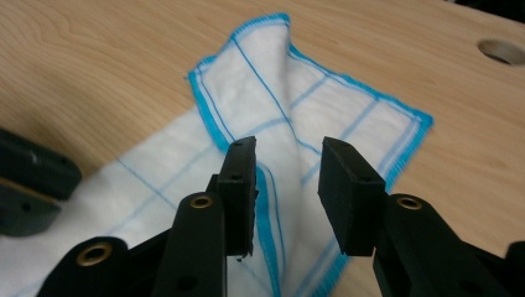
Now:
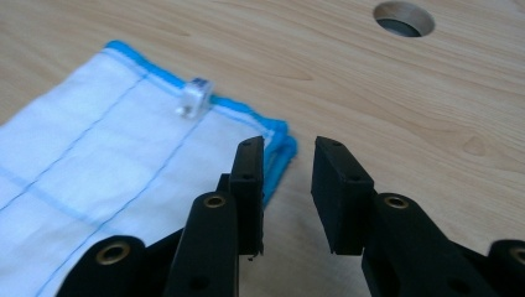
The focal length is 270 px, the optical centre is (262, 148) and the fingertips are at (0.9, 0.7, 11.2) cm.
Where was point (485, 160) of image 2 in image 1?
out of view
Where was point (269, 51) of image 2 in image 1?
[398, 60]
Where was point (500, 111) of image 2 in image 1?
out of view
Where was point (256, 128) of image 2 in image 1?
[406, 114]
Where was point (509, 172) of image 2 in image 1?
out of view
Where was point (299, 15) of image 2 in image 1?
[417, 40]
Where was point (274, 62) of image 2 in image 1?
[403, 68]
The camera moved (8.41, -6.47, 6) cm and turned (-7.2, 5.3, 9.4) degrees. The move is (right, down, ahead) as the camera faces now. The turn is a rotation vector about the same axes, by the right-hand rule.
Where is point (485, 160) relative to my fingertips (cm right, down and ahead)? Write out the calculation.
Match in image 1: out of view, so can't triangulate
Depth by eye ~ 15.3 cm
Right of the camera ~ 12.8 cm
Down from the camera ~ 0.7 cm
From the fingertips = (right, down, depth) - fingertips = (12.8, 0.7, 15.3) - (0.9, 0.7, 11.2) = (11.9, 0.0, 4.1) cm
Between the fingers? no
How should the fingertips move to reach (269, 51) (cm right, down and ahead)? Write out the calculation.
Match in image 1: (398, 60)
Lens distortion: small
Without the rotation = (398, 60) rotated by (7.2, -5.3, -9.4) degrees = (356, 5)
Shift in x = 356 - 269 = 87 px
Pixels from centre = 356 - 262 = 94 px
Depth = (focal length * move right - pixels from centre * move ahead) / shift = (270 * 8.41 - 94 * 6) / 87 = (2270.7 - 564) / 87 = 1706.7 / 87 = 19.6 cm
Right of the camera = (x - centre x) * depth / focal length = (269 - 262) * 19.6 / 270 = 0.5 cm
Down from the camera = (y - centre y) * depth / focal length = (51 - 148) * 19.6 / 270 = -7.0 cm
From the fingertips = (right, down, depth) - fingertips = (0.5, -7.0, 19.6) - (0.9, 0.7, 11.2) = (-0.4, -7.7, 8.4) cm
Between the fingers? no
